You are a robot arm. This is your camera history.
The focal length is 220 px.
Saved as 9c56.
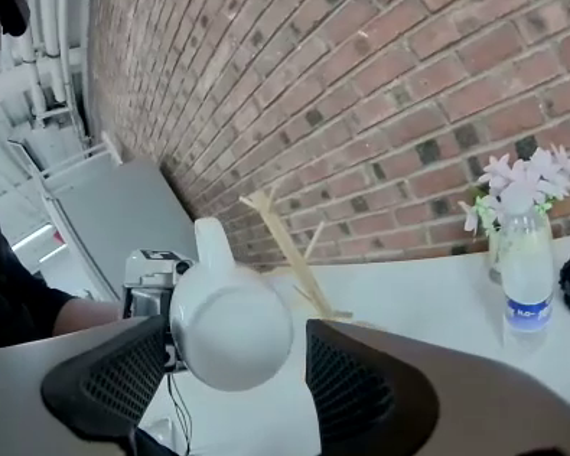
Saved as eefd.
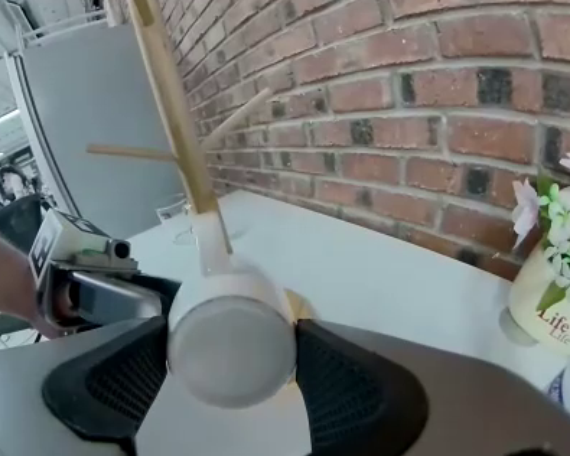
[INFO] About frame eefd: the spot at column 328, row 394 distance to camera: 8 cm.
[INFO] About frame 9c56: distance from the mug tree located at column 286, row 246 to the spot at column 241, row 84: 48 cm.
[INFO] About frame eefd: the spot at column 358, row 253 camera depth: 36 cm.
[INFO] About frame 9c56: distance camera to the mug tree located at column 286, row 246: 31 cm.
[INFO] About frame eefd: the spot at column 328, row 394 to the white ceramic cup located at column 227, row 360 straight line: 4 cm.
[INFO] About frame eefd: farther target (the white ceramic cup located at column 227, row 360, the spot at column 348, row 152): The spot at column 348, row 152.
